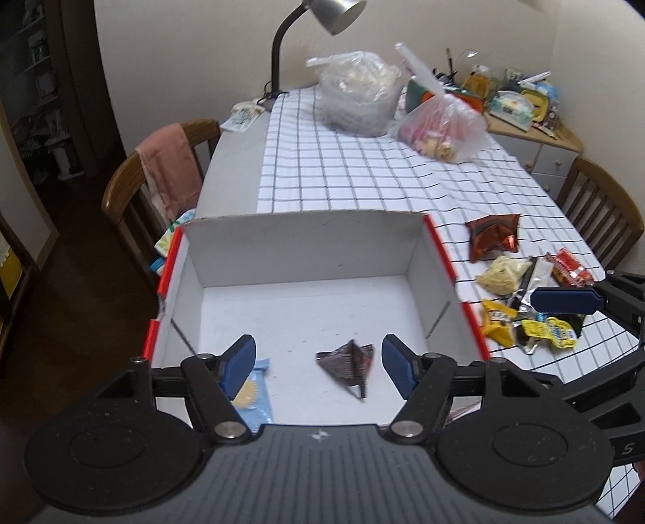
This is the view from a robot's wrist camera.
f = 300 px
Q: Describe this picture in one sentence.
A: A black gripper with blue-padded fingers is held over an open white box with red edges on a table, with wrapped snacks and plastic bags nearby.
Q: Need depth of the point located at (x=362, y=173) from the camera. (in mm)
A: That's 567 mm.
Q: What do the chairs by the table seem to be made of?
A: They seem to be made of wood.
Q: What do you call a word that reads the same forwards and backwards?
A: It is called a palindrome.
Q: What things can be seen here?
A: Open box, snack packets, plastic bags, desk lamp, wooden chairs, checked cloth, gripper
Q: Camera distance of the point at (x=342, y=202)? (in mm)
A: It's about 501 mm away.
